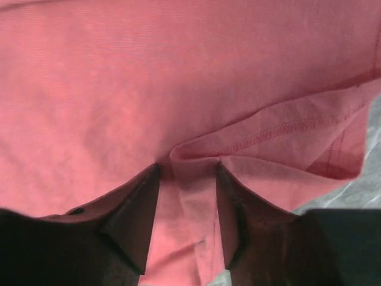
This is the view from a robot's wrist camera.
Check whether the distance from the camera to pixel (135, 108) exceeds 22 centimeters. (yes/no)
no
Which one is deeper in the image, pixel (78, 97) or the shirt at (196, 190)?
the shirt at (196, 190)
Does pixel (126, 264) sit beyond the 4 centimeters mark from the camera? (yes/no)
yes
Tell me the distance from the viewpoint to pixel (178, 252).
approx. 19.3 centimeters
